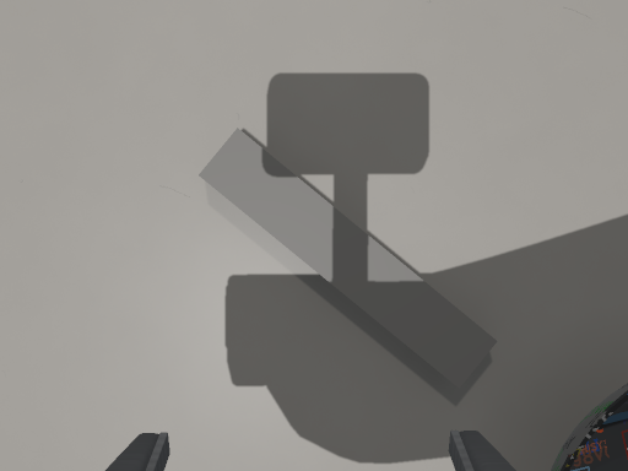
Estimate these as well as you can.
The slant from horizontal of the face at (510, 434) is 0 degrees.
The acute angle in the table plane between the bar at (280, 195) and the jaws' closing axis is 40 degrees.
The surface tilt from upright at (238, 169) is 90 degrees.
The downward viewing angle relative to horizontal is 89 degrees.
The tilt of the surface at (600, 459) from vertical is 90 degrees.
